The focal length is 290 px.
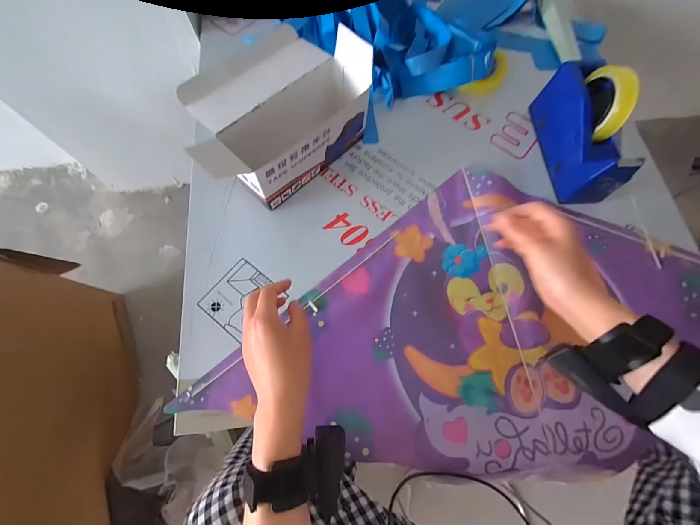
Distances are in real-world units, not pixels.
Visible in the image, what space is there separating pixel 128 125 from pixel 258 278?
0.817 m

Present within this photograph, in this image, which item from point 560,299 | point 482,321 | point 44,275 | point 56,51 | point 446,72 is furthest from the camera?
point 56,51

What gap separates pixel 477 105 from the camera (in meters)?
0.581

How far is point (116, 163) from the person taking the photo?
911mm

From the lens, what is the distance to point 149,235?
939mm

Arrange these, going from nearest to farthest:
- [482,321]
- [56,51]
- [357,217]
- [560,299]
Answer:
1. [560,299]
2. [482,321]
3. [357,217]
4. [56,51]

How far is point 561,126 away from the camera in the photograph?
0.471m

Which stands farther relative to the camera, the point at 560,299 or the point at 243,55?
the point at 243,55

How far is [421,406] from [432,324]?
4.23 inches

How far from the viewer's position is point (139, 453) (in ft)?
2.023

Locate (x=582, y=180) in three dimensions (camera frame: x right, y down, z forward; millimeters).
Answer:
(355, -126, 451)

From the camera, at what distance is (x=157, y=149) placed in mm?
956

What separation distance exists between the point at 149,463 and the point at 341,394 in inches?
21.86

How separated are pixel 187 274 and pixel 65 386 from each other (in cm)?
39.9

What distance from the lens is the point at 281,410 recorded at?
0.882ft

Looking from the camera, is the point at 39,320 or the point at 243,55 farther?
the point at 39,320

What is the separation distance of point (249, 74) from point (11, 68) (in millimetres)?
661

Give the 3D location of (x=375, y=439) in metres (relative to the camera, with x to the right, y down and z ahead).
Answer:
(0.033, 0.225, 0.373)

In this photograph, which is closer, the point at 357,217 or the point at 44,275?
the point at 357,217

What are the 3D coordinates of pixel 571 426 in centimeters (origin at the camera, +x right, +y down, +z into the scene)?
(28.0, 20.8, 37.3)

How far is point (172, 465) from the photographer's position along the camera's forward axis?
675mm

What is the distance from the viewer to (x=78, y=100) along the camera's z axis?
30.41 inches

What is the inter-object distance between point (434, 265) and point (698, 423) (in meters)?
0.286
